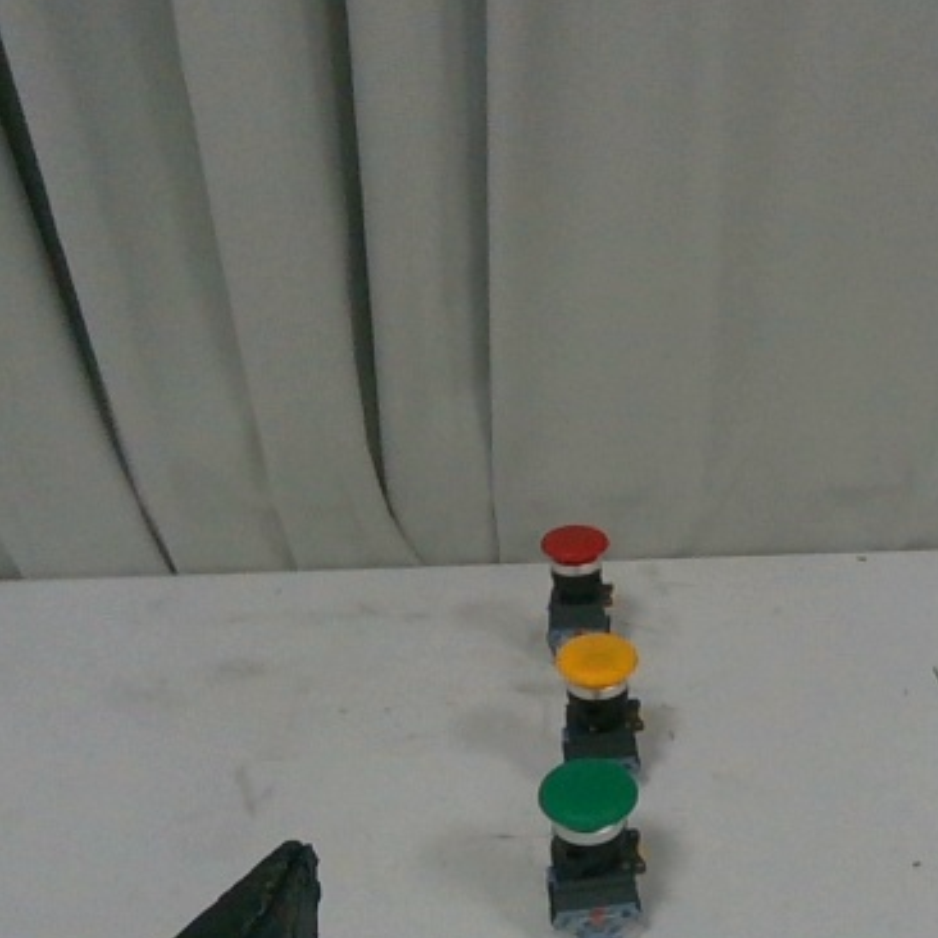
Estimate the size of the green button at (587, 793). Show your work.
Actual size ≈ 3.7 cm
Edges: (547, 814), (628, 774)
Size in pixels = √((628 - 547)² + (814 - 774)²) = 90 px
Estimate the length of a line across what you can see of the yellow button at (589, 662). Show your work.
Actual size ≈ 3.7 cm
Edges: (557, 662), (636, 662)
Size in pixels = 636 - 557 = 79 px
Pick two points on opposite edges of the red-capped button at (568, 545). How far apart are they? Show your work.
Actual size ≈ 3.7 cm
Edges: (542, 545), (608, 545)
Size in pixels = 608 - 542 = 66 px
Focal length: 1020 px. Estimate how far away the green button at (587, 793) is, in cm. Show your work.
Depth = focal length · actual size / size in pixels = 1020 · 3.7 / 90 = 41.9 cm
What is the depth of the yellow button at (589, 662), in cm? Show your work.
Depth = focal length · actual size / size in pixels = 1020 · 3.7 / 79 = 47.8 cm
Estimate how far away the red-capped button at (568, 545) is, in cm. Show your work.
Depth = focal length · actual size / size in pixels = 1020 · 3.7 / 66 = 57.2 cm
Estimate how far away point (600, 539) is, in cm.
57.6
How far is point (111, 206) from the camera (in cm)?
56.3
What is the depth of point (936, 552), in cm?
70.7
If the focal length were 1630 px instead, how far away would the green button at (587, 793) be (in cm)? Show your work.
Depth = focal length · actual size / size in pixels = 1630 · 3.7 / 90 = 67.0 cm
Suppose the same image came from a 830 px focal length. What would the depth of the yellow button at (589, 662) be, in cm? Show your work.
Depth = focal length · actual size / size in pixels = 830 · 3.7 / 79 = 38.9 cm
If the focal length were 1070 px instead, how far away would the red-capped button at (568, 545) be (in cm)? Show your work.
Depth = focal length · actual size / size in pixels = 1070 · 3.7 / 66 = 60.0 cm
